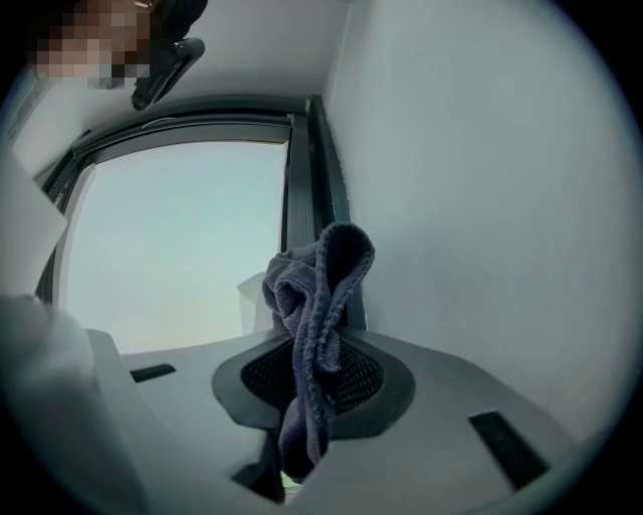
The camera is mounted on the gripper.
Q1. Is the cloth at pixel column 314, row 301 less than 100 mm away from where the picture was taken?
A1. yes

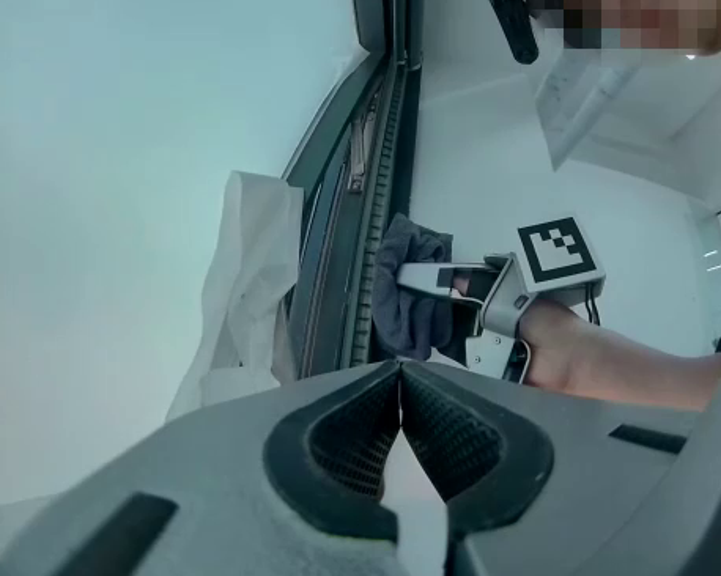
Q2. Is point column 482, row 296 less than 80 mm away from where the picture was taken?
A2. no

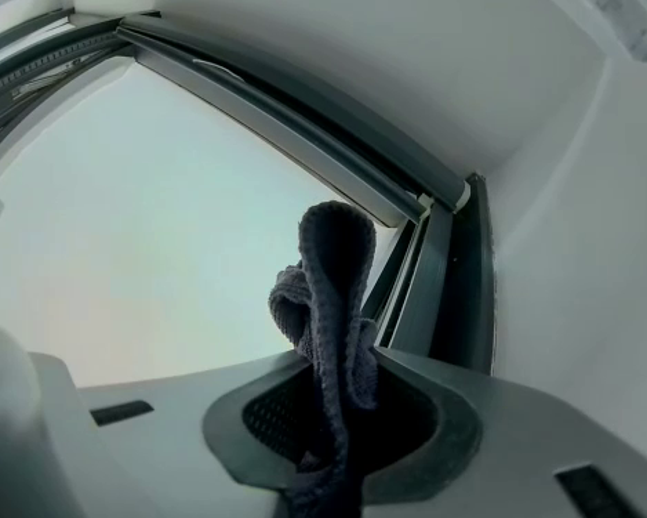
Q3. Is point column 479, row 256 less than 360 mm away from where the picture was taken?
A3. yes

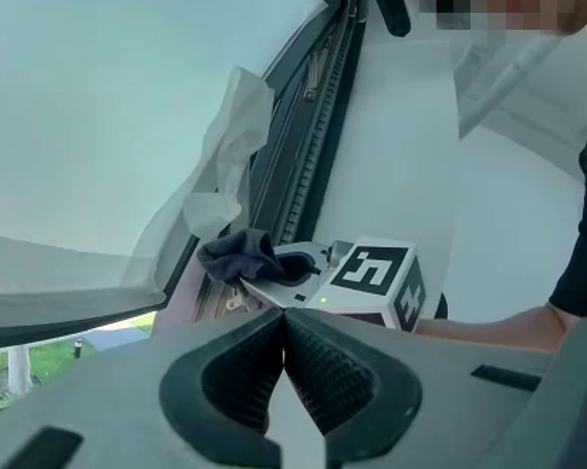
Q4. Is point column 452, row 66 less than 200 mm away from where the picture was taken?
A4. no

